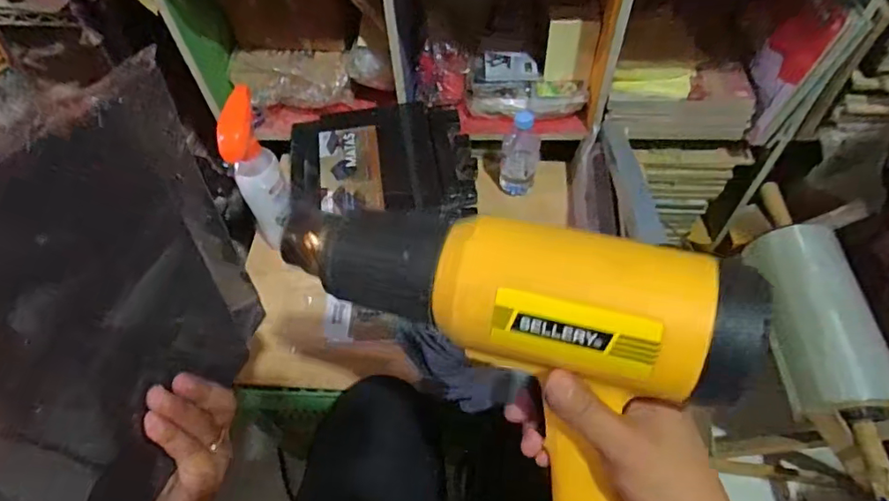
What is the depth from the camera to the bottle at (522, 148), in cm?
79.6
